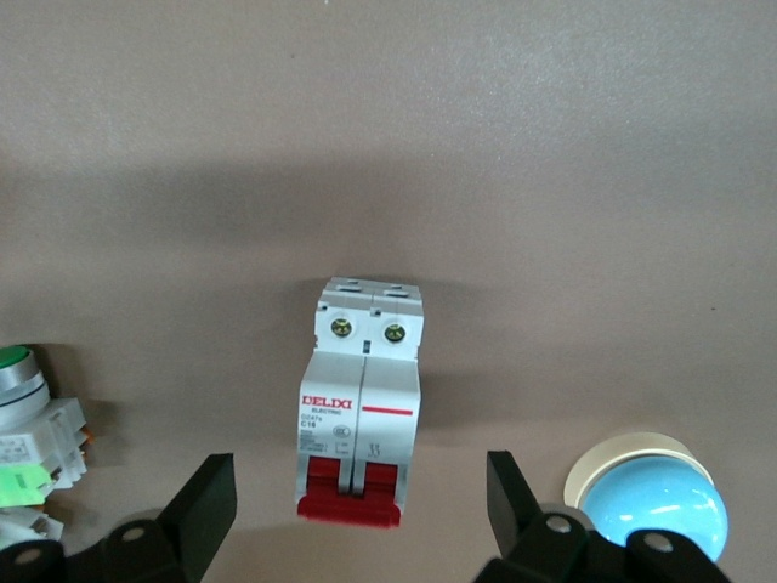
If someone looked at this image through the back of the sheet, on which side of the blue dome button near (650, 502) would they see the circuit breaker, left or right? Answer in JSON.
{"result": "right"}
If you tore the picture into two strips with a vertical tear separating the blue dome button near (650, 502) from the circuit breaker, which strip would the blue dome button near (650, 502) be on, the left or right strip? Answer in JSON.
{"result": "right"}
